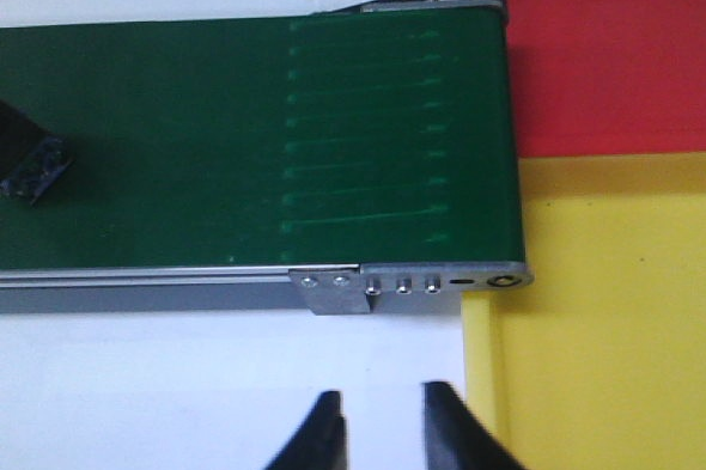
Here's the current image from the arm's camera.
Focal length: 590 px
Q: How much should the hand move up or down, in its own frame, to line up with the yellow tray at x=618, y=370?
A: down: 8.9 cm
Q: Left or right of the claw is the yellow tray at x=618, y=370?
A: right
